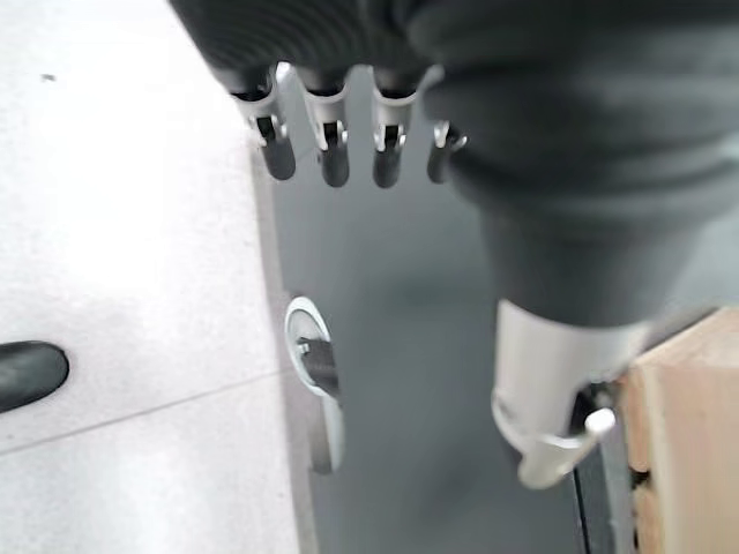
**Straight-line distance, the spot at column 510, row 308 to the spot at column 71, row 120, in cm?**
~60.4 centimetres

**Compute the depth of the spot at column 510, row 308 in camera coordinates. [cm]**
~7.1 centimetres

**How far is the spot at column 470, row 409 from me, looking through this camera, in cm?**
~25.9 centimetres

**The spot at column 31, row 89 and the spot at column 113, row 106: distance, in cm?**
~8.4 centimetres

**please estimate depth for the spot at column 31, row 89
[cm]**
~43.3 centimetres

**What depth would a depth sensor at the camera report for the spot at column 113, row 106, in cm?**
~48.4 centimetres

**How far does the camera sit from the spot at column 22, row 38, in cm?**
~43.2 centimetres

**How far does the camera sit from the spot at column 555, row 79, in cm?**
~4.5 centimetres

